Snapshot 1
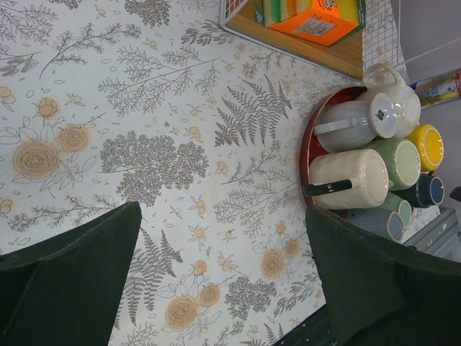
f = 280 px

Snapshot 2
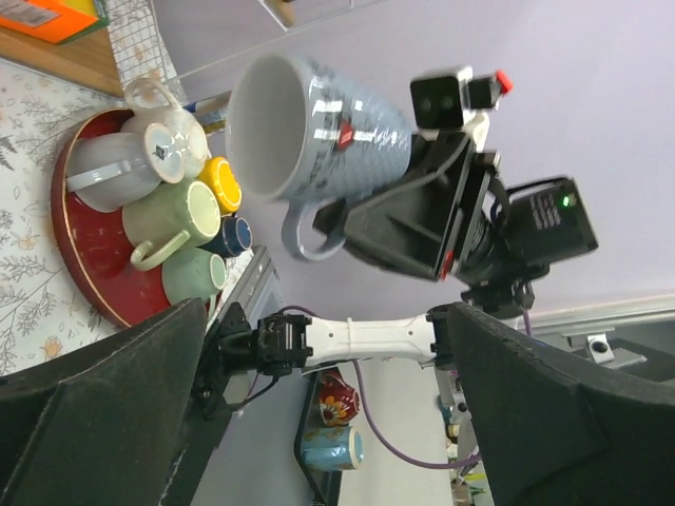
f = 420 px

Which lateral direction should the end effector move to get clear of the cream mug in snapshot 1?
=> left
